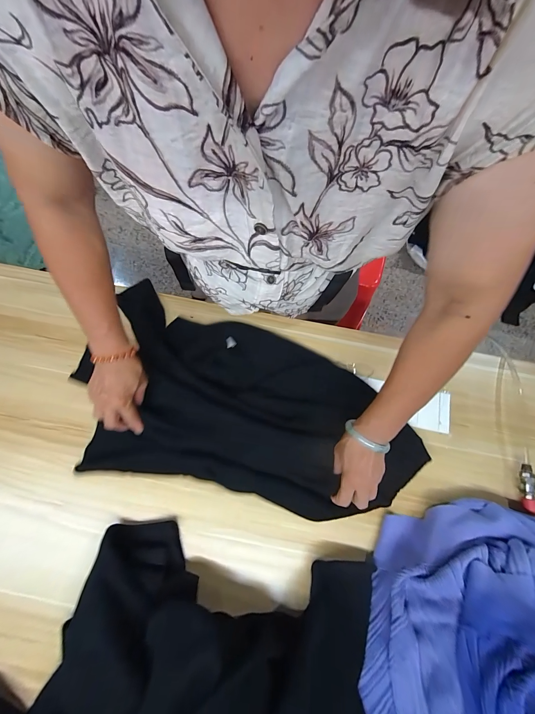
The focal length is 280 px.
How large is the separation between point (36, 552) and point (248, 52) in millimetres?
673

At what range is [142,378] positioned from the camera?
17.84 inches

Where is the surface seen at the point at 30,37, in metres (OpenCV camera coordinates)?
(-0.134, -0.181, 0.157)

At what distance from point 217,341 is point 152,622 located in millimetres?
429

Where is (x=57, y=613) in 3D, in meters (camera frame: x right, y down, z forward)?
(-0.314, 0.384, 0.415)

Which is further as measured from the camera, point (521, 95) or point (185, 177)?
point (185, 177)

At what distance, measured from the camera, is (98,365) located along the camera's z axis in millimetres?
433

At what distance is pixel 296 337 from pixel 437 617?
1.538 feet

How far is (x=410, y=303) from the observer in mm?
1375

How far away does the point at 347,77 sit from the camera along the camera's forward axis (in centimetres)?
14.8

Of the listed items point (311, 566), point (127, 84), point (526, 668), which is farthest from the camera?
point (311, 566)

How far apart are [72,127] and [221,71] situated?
13.8 centimetres

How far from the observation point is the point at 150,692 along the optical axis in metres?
0.324

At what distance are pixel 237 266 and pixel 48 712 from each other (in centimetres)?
64.9

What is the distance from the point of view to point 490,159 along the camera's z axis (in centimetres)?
17.7

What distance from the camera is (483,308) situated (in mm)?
272

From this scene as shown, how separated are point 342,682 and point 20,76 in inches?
27.41

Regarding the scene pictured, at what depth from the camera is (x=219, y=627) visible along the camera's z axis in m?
0.389

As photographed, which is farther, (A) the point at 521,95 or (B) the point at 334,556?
(B) the point at 334,556

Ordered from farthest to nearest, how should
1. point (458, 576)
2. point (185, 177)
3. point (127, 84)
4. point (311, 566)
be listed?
1. point (311, 566)
2. point (458, 576)
3. point (185, 177)
4. point (127, 84)

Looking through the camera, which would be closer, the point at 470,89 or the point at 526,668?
the point at 470,89

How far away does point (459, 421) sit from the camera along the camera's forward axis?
1.753ft

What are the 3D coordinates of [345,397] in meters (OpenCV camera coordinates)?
(0.145, 0.076, 0.517)
